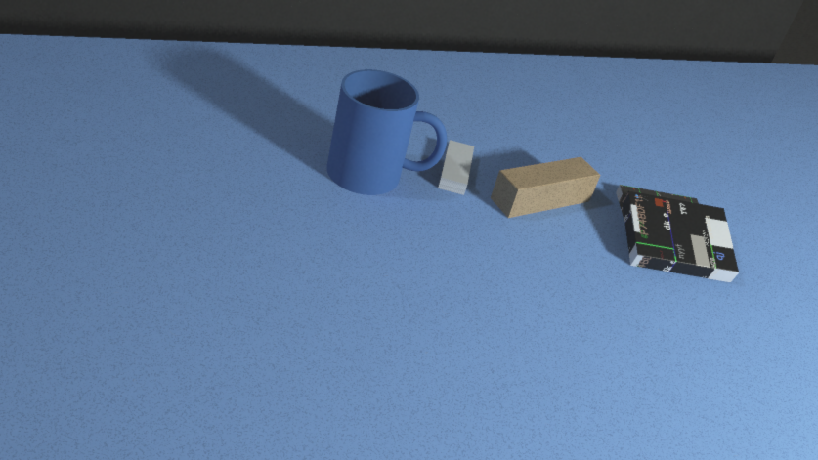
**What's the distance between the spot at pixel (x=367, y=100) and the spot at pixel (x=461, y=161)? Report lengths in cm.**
12

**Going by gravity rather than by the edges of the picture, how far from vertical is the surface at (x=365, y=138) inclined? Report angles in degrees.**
0

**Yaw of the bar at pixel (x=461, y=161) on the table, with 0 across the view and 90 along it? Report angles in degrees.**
81

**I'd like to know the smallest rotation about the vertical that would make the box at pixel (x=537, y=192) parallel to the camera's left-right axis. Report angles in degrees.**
29

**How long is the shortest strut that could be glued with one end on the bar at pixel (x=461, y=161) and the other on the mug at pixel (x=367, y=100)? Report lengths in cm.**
2

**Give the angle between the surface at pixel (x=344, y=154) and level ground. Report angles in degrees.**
90

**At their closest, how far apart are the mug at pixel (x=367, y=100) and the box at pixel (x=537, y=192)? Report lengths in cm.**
6

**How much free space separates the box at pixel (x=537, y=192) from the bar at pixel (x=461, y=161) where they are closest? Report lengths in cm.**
3

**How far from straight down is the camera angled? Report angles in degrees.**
52

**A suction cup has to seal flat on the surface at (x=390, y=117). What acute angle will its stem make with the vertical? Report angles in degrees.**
90

